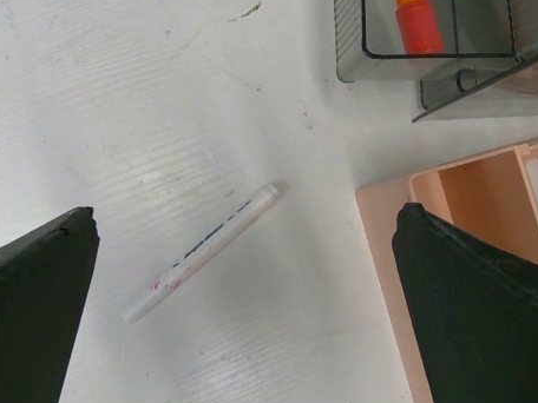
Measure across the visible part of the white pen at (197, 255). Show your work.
True span ≈ 12.4 cm
Edges: (125, 318), (276, 188)
Apparent span = √((276 − 125)² + (318 − 188)²) = 199 px
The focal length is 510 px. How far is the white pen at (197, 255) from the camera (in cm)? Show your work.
Distance = focal length × true span ÷ apparent span = 510 × 12.4 ÷ 199 = 31.8 cm
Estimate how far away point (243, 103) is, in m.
0.343
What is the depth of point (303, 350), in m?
0.325
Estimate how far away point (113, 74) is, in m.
0.336
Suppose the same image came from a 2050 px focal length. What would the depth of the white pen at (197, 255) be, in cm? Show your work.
Distance = focal length × true span ÷ apparent span = 2050 × 12.4 ÷ 199 = 127.7 cm
